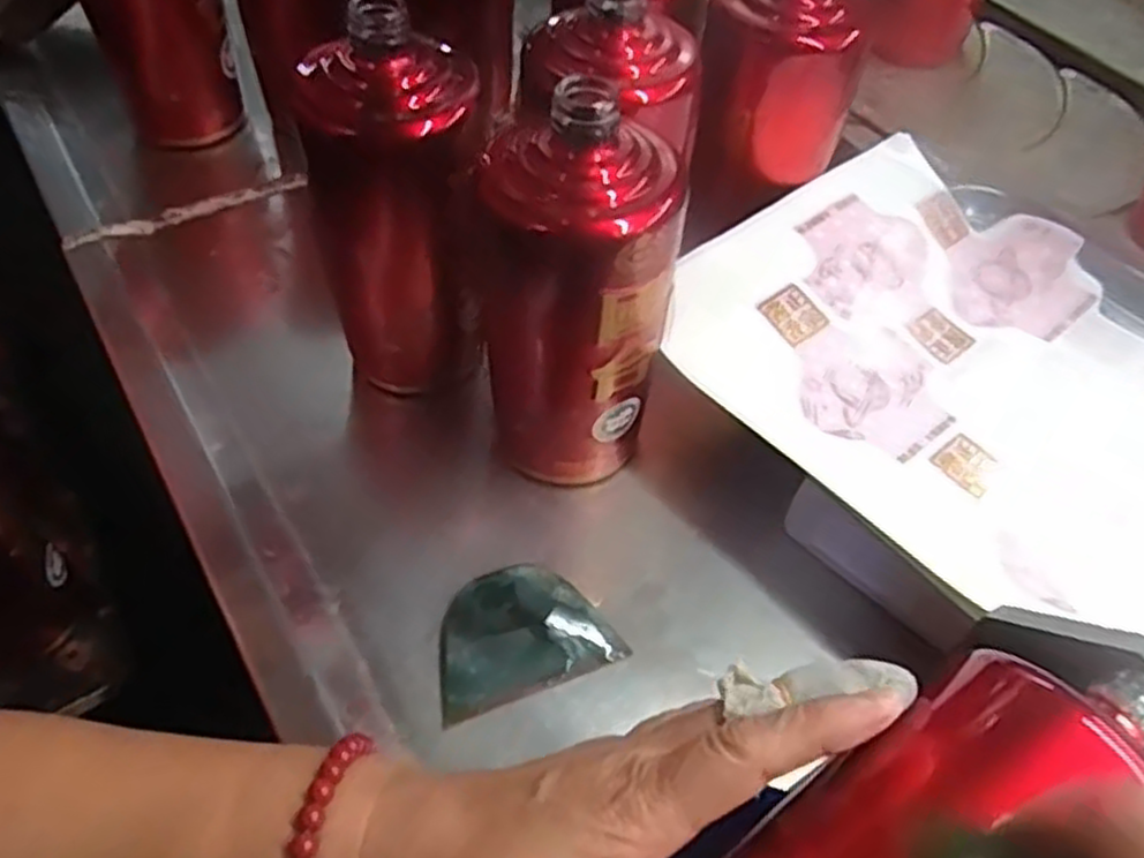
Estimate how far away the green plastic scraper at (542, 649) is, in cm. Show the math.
Edge pixels: (442, 725), (632, 651)
Actual span ≈ 9.2 cm
Span in pixels = √((632 - 442)² + (725 - 651)²) = 204 px
Focal length ≈ 860 px
Distance = focal length × actual span / span in pixels = 860 × 9.2 / 204 = 38.8 cm
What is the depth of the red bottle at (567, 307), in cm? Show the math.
Edge pixels: (594, 77), (536, 479)
Actual span ≈ 18.2 cm
Span in pixels = √((594 - 536)² + (479 - 77)²) = 406 px
Distance = focal length × actual span / span in pixels = 860 × 18.2 / 406 = 38.6 cm
